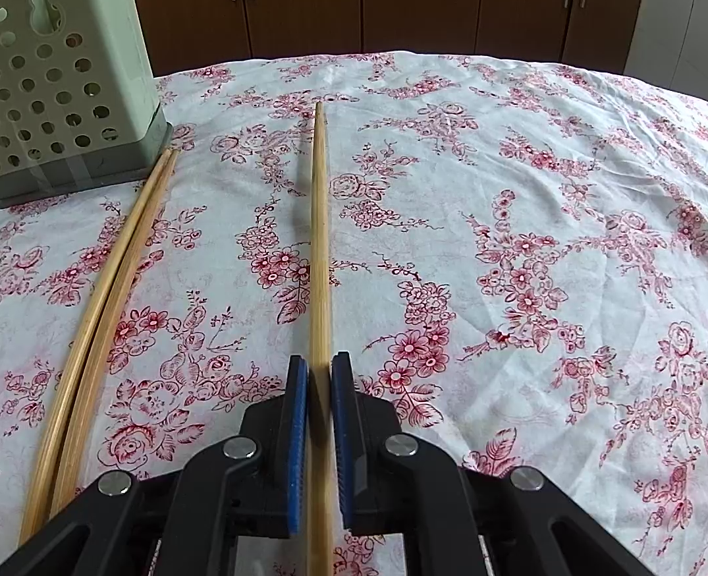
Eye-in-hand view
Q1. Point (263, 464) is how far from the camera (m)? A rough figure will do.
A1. 0.08 meters

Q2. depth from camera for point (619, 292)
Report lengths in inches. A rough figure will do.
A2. 6 inches

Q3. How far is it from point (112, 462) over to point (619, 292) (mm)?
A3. 206 millimeters

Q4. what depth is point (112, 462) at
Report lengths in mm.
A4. 107 millimeters

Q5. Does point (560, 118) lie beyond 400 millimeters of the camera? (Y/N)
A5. N

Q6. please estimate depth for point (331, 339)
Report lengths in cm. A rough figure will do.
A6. 14 centimeters

